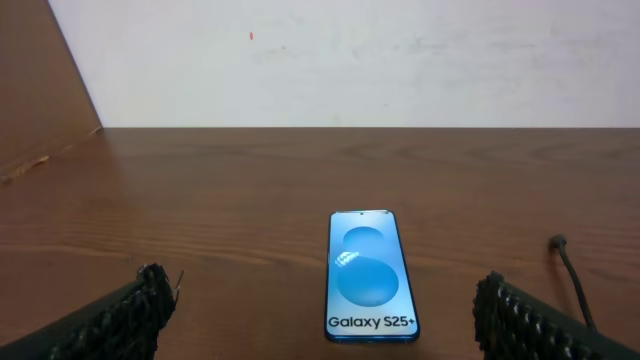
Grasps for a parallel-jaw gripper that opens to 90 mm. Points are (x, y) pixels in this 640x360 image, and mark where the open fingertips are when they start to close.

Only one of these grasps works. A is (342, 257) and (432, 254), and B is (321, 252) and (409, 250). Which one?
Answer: B

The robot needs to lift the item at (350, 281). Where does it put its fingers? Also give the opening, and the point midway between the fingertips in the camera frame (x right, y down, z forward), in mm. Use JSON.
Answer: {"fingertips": [[321, 253], [411, 262]], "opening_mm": 89, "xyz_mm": [43, 77, 323]}

